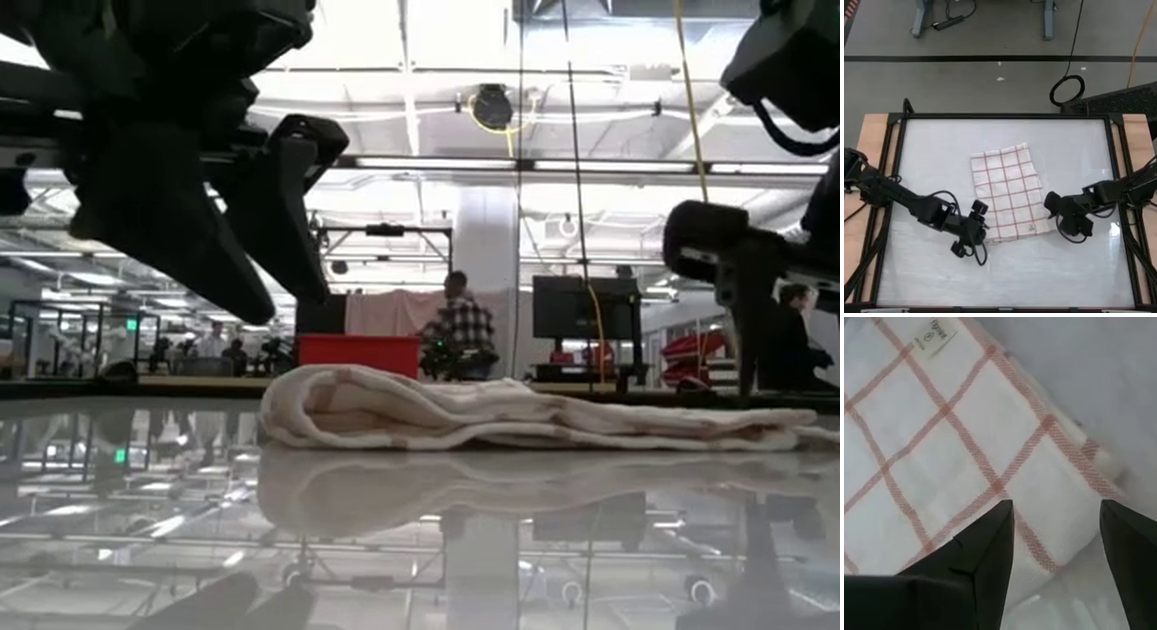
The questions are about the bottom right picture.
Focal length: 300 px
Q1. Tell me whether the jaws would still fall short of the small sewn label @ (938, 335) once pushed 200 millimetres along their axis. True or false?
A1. false

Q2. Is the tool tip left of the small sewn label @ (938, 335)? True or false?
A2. false

